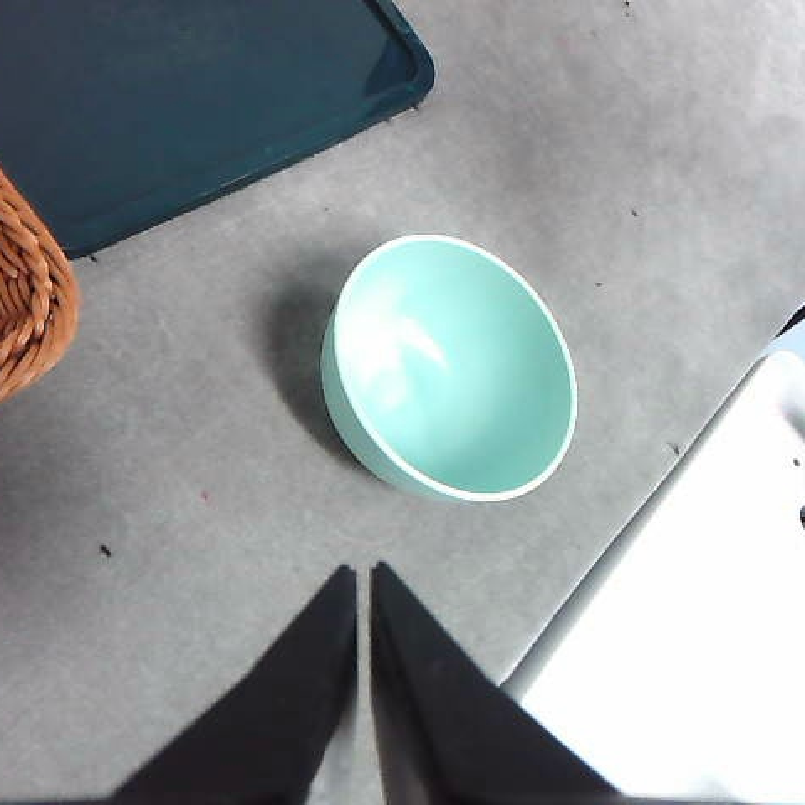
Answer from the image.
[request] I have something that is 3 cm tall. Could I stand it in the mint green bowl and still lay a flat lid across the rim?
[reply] yes
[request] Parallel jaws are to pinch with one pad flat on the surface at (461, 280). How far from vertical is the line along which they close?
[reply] 62°
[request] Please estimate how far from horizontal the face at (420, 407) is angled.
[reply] 13°
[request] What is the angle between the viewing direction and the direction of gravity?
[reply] 36°
